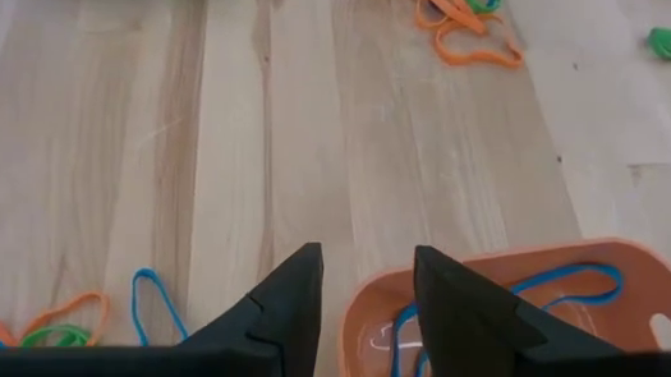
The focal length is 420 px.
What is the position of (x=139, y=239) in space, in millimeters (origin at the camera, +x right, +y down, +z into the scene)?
(-112, 29, 236)

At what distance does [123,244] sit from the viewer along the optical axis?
234 millimetres

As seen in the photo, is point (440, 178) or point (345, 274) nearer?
point (345, 274)

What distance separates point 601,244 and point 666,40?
0.228m

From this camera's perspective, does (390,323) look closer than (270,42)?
Yes

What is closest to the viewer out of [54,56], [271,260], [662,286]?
[662,286]

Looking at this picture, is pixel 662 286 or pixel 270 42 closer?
pixel 662 286

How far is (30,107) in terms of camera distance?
268 mm

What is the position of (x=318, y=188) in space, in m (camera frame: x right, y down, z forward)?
(-0.010, 0.000, 0.255)

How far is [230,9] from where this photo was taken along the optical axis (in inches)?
12.27

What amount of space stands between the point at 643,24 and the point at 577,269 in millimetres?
245

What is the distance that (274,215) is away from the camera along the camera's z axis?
9.72 inches

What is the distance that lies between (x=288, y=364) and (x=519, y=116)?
0.890 ft

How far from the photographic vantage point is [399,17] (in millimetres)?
318

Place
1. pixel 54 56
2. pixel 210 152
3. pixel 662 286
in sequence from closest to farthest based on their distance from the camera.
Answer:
pixel 662 286 → pixel 210 152 → pixel 54 56

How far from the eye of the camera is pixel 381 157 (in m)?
0.266

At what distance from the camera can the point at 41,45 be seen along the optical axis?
0.289 meters

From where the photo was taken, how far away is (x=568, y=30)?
0.322 m

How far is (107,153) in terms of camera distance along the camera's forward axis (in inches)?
10.11

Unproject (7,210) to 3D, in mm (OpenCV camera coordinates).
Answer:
(-192, 13, 239)

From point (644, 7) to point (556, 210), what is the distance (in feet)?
0.701

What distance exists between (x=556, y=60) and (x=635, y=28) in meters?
0.081

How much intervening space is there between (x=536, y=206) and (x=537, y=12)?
17.0 cm
